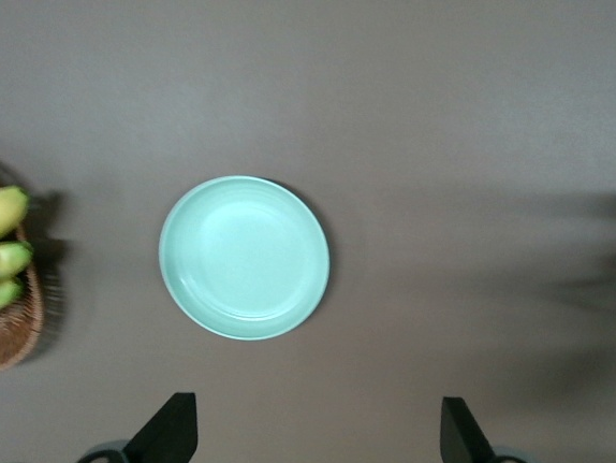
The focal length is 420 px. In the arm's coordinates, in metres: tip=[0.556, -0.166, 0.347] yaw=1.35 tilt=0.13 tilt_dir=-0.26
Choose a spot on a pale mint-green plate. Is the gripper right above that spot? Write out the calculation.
Pale mint-green plate: pixel (246, 260)
Where the gripper would land: (338, 251)
Error right in the image ≈ -0.114 m
Error up in the image ≈ -0.009 m
Image right, in the arm's axes = (cos(yaw), sin(yaw)) = (cos(1.35), sin(1.35)) = (0.219, 0.976)
Image up, in the arm's axes = (-sin(yaw), cos(yaw)) = (-0.976, 0.219)
Move = error right * image right + error up * image up = -0.114 * (0.219, 0.976) + (-0.009) * (-0.976, 0.219) = (-0.016, -0.113) m
Goal = tip + move = (0.556, -0.166) + (-0.016, -0.113) = (0.540, -0.279) m
Length of the move = sqrt((-0.016)^2 + (-0.113)^2) = 0.114 m
Lined up (within 0.02 m)? 0.114 >= 0.02, so no
